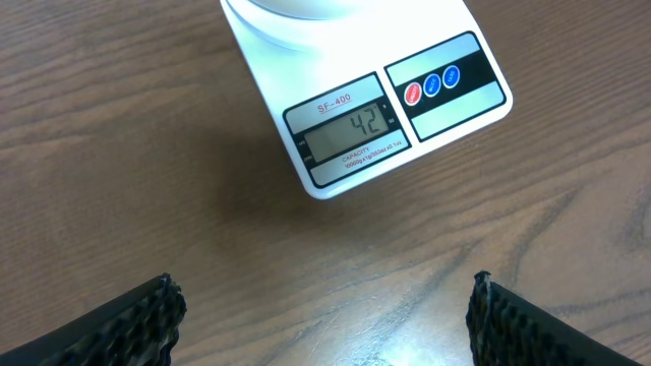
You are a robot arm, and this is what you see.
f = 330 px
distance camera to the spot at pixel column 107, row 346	7.1 centimetres
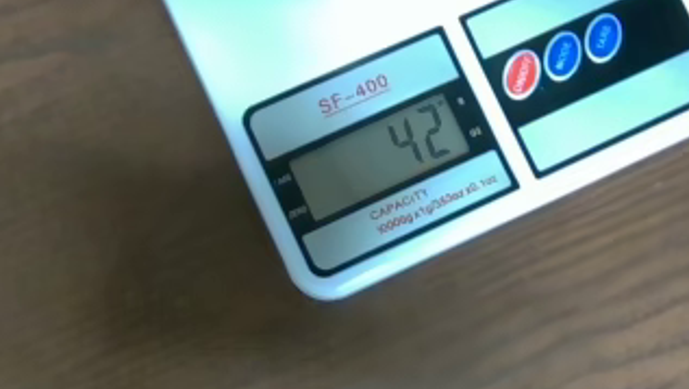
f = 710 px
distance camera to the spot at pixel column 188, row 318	21.7 centimetres
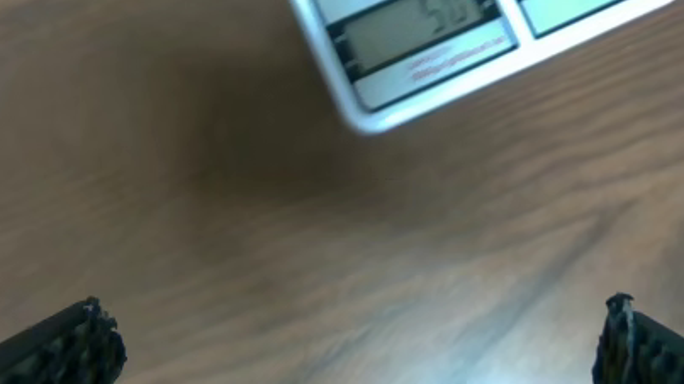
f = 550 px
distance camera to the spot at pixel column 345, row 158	22.3 centimetres
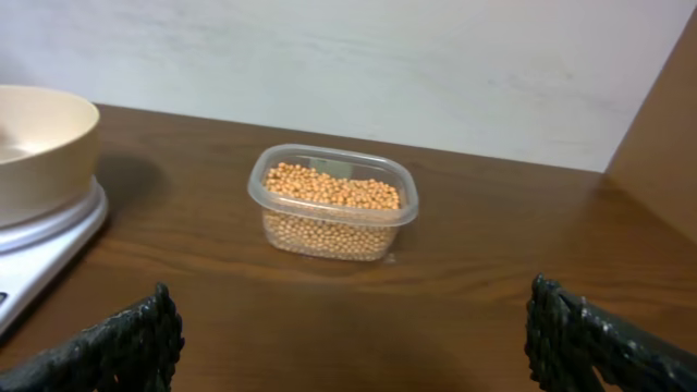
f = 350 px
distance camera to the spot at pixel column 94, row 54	53.0 centimetres
